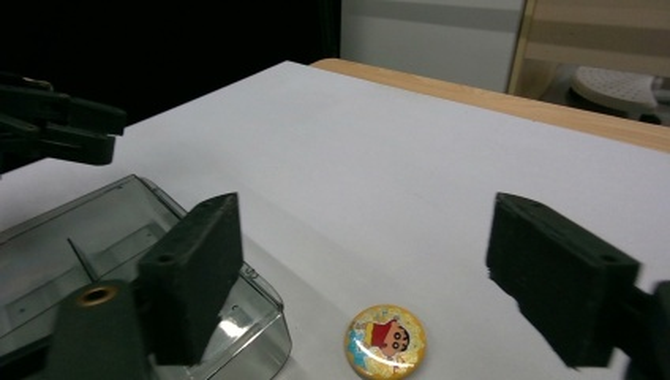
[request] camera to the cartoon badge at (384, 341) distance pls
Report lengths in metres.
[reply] 0.185 metres
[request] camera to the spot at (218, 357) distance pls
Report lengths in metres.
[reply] 0.146 metres
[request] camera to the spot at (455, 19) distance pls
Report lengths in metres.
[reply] 1.313 metres
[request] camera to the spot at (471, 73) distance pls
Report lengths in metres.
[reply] 1.393 metres
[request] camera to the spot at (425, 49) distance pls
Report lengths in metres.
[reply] 1.431 metres
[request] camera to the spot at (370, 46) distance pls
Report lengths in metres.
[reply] 1.546 metres
